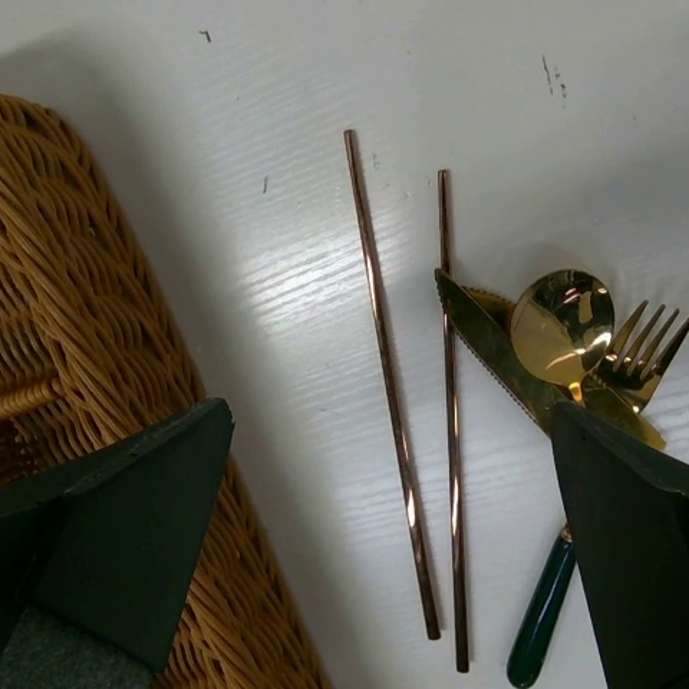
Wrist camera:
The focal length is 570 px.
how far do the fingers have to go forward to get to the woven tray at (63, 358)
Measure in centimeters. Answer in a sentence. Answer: For the fingertips to be even with the woven tray at (63, 358), the arm must advance 3.8 centimeters.
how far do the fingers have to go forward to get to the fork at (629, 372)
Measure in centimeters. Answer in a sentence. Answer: For the fingertips to be even with the fork at (629, 372), the arm must advance 5.1 centimeters.
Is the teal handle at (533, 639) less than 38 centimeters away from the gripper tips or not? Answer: yes
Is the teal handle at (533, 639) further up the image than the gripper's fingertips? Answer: No.
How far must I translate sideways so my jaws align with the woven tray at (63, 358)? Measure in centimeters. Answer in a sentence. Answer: Lining my fingers up with the woven tray at (63, 358) takes a sideways move of 11.4 centimeters left.
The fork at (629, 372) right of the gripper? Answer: yes
